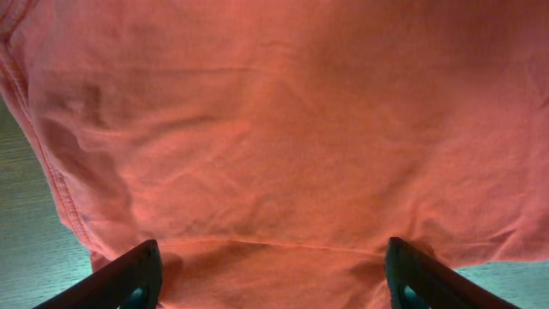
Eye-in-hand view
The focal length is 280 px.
**Question:** How far to the left or right of where the gripper is pointing is the fabric located at x=268, y=133? Measure in cm. Reply in plain English.
**Answer:** About 0.4 cm left.

**Question:** What advance is still needed to bring the fingertips level with the fabric located at x=268, y=133? Measure in cm. Reply in plain English.
**Answer:** 9.7 cm more.

**Question:** Measure how far the fabric located at x=268, y=133 sits above or below the gripper's centerline in the wrist view. Measure in cm. Reply in plain English.
**Answer:** Shift 0.6 cm up to line up.

